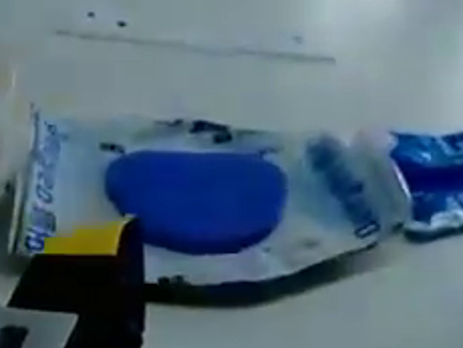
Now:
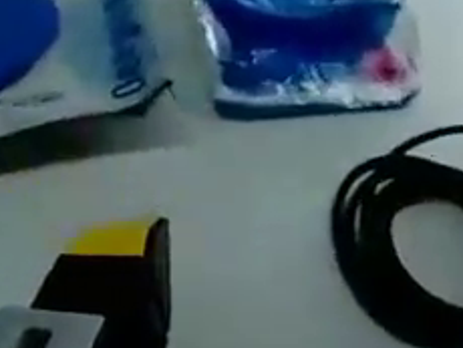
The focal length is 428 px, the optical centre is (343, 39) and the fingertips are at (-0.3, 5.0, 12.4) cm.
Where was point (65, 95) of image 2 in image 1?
[323, 240]
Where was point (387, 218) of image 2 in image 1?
out of view
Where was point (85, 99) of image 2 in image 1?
[339, 241]
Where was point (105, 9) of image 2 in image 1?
[315, 168]
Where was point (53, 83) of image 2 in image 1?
[306, 231]
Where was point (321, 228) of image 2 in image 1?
out of view
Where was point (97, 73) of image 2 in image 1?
[335, 220]
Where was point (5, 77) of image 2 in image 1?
[265, 229]
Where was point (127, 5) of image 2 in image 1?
[337, 165]
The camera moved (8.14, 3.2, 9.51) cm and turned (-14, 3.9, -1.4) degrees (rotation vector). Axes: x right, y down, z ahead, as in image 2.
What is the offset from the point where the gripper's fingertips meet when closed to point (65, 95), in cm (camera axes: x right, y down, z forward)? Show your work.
In image 1: (323, 240)
Lens distortion: too large to triangulate
Depth by eye ≈ 14.7 cm
Right of the camera ≈ -11.4 cm
Down from the camera ≈ 2.3 cm
From the fingertips = (right, down, depth) - fingertips = (-11.4, 2.3, 14.7) - (-0.3, 5.0, 12.4) = (-11.1, -2.7, 2.3) cm
Between the fingers? no
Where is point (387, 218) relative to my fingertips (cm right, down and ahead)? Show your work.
In image 1: out of view, so can't triangulate
Depth by eye ≈ 18.0 cm
Right of the camera ≈ 2.0 cm
Down from the camera ≈ 8.0 cm
From the fingertips = (right, down, depth) - fingertips = (2.0, 8.0, 18.0) - (-0.3, 5.0, 12.4) = (2.3, 3.0, 5.6) cm
Between the fingers? no
